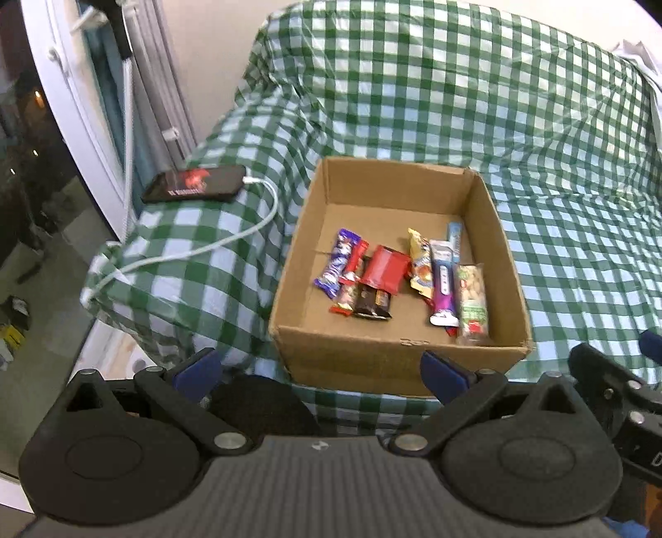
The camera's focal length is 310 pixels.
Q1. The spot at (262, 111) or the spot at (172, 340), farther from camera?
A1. Farther: the spot at (262, 111)

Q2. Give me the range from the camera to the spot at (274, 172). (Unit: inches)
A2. It's 19.6 in away.

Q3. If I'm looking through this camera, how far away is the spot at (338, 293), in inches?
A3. The spot at (338, 293) sits about 16.8 in away.

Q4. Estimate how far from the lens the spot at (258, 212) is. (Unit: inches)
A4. The camera is 17.1 in from the spot at (258, 212).

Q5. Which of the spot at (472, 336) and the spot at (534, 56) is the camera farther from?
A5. The more distant is the spot at (534, 56).

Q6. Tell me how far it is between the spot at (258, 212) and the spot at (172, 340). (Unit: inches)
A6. Straight line: 8.6 in.

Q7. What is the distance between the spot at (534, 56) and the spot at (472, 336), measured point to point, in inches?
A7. About 28.6 in, straight-line.

